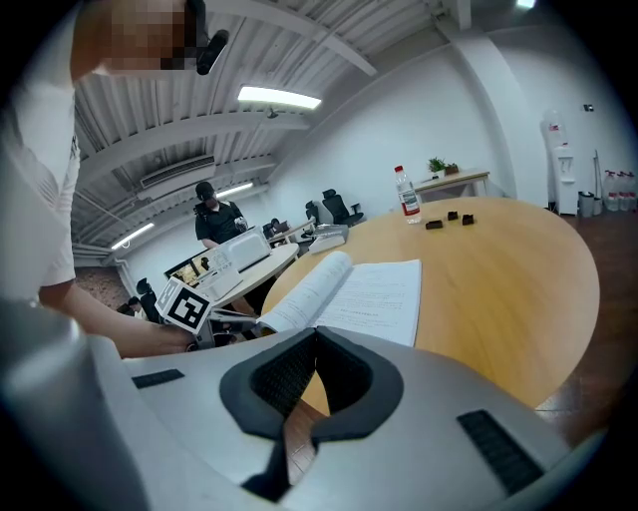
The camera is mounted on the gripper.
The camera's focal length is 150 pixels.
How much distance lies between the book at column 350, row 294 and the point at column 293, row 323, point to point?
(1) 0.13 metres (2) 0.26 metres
1
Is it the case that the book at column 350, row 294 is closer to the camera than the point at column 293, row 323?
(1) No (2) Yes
1
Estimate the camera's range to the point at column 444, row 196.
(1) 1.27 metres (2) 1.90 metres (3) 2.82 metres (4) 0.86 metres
2
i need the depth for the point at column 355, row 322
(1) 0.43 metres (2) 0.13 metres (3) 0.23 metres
3
